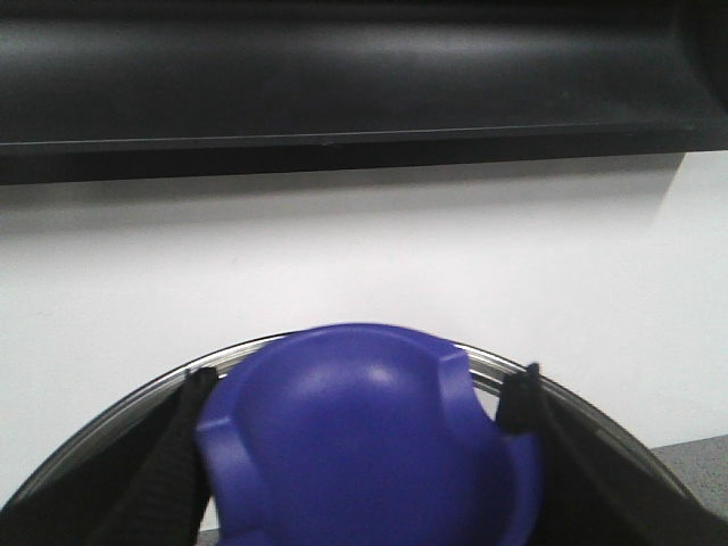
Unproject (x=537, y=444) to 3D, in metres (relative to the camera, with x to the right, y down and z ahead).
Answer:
(0.027, 0.031, 0.090)

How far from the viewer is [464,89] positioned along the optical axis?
1.183 feet

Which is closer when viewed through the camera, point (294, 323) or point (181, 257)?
point (181, 257)

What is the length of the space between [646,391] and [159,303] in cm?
43.1

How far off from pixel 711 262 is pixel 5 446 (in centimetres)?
58.0

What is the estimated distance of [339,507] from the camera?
0.095m

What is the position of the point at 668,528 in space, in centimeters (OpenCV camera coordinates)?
(3.4, 3.1, 6.3)

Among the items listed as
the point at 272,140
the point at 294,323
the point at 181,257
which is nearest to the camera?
the point at 272,140

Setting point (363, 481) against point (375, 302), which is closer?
point (363, 481)

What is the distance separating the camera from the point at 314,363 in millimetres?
108

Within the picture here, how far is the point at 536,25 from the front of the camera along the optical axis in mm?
384

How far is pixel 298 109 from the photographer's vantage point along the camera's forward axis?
33.2 cm

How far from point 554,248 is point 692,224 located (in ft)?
0.418

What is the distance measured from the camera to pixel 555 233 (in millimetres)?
453

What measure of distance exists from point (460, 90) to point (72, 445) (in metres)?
0.310

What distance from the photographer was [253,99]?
32.8cm

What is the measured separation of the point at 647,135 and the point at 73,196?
1.235 feet

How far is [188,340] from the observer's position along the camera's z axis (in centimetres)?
40.9

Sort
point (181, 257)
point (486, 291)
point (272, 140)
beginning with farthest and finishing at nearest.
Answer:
point (486, 291) → point (181, 257) → point (272, 140)

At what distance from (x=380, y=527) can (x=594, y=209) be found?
0.412m

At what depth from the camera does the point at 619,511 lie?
67 mm

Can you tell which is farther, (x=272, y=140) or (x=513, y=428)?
(x=272, y=140)

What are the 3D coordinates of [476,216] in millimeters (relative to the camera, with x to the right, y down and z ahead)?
(86, -26, 433)
